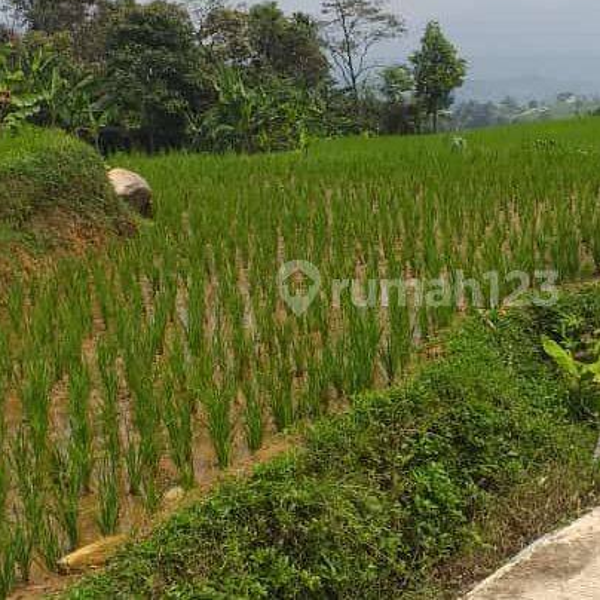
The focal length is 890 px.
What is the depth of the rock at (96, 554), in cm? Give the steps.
Edges: (57, 568), (126, 540)
Real span ≈ 20.8 cm
Apparent span = sqrt((126 - 57)^2 + (568 - 540)^2) = 74 px
Depth = focal length * real span / apparent span = 890 * 20.8 / 74 = 250.2 cm
